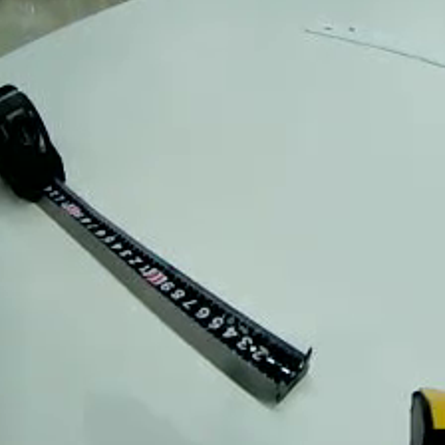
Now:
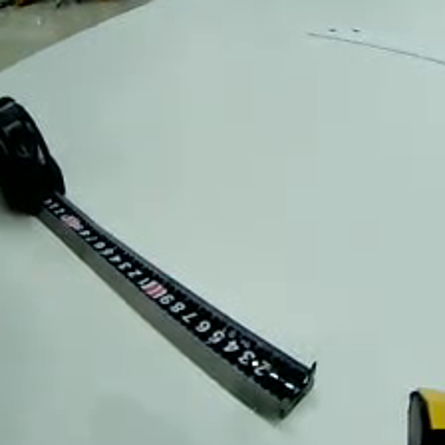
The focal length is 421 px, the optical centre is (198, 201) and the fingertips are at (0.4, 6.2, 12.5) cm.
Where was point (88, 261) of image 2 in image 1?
[89, 248]
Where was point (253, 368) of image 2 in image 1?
[251, 353]
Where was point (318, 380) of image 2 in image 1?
[313, 365]
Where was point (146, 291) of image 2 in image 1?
[147, 277]
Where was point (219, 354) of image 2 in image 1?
[218, 339]
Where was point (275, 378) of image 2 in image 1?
[272, 363]
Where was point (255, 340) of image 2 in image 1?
[253, 327]
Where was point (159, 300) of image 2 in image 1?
[160, 287]
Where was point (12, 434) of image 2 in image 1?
[11, 419]
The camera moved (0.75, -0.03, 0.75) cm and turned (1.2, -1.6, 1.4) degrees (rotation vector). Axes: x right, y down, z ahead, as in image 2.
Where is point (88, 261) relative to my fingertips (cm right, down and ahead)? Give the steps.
In image 1: (89, 248)
Lens distortion: small
Corrected for the turn = (89, 248) rotated by (-1.2, 1.6, -1.4) degrees = (102, 259)
Shift in x = 102 − 88 = 14 px
Pixels from centre = 102 − 198 = -96 px
Depth = (focal length × move right − pixels from centre × move ahead) / shift = (421 × 0.75 − (-96) × 0.75) / 14 = (315.75 − (-72)) / 14 = 387.75 / 14 = 27.7 cm
Right of the camera ≈ -7.5 cm
Down from the camera ≈ 4.1 cm
Offset = (right, down, depth) − fingertips = (-7.5, 4.1, 27.7) − (0.4, 6.2, 12.5) = (-7.9, -2.1, 15.2) cm
Is that point where the fingertips would close? no
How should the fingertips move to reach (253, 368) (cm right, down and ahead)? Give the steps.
In image 1: (251, 353)
Lens distortion: significant, but it mostly cancels in the depth
Corrected for the turn = (251, 353) rotated by (-1.2, 1.6, -1.4) degrees = (267, 362)
Shift in x = 267 − 253 = 14 px
Pixels from centre = 267 − 198 = 69 px
Depth = (focal length × move right − pixels from centre × move ahead) / shift = (421 × 0.75 − 69 × 0.75) / 14 = (315.75 − 51.75) / 14 = 264 / 14 = 18.9 cm
Right of the camera ≈ 2.6 cm
Down from the camera ≈ 8.0 cm
Offset = (right, down, depth) − fingertips = (2.6, 8.0, 18.9) − (0.4, 6.2, 12.5) = (2.2, 1.8, 6.4) cm
Is that point where the fingertips would close? no
